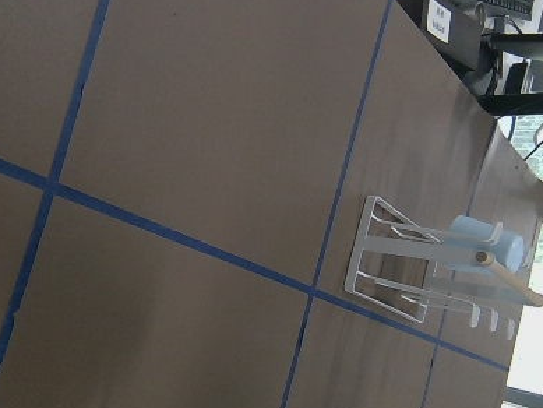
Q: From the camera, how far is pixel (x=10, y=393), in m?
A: Roughly 0.479 m.
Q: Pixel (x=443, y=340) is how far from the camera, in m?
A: Roughly 1.122 m.
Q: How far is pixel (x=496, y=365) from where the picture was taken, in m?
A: Roughly 1.342 m.
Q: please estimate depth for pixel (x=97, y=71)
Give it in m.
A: Roughly 0.525 m.
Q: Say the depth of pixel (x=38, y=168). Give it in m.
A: Roughly 0.487 m.
